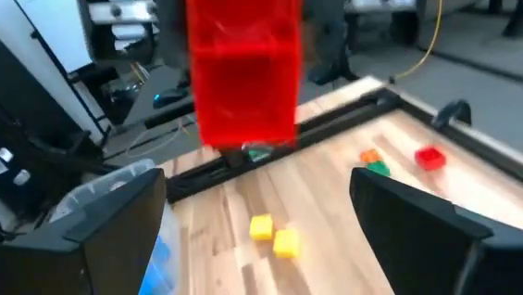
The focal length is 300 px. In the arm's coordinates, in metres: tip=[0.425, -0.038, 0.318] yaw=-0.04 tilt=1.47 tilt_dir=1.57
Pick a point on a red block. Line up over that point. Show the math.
Red block: at (243, 54)
Spot straight below the gripper: (261, 179)
Error right in the picture ~ 0.010 m (measured in the arm's xy plane; from this camera angle, the point appears left of the landing spot)
Error up in the picture ~ 0.001 m
Picture right, in the arm's axes = (cos(yaw), sin(yaw)) = (cos(-0.04), sin(-0.04)) = (0.999, -0.040)
Picture up, in the arm's axes = (-sin(yaw), cos(yaw)) = (0.040, 0.999)
Move = error right * picture right + error up * picture up = 0.010 * (0.999, -0.040) + 0.001 * (0.040, 0.999) = (0.010, 0.001) m
Target = tip + move = (0.425, -0.038) + (0.010, 0.001) = (0.435, -0.037) m
Distance to move = sqrt(0.010**2 + 0.001**2) = 0.010 m
Lined up before moving (within 0.02 m)? 0.010 < 0.02, so yes
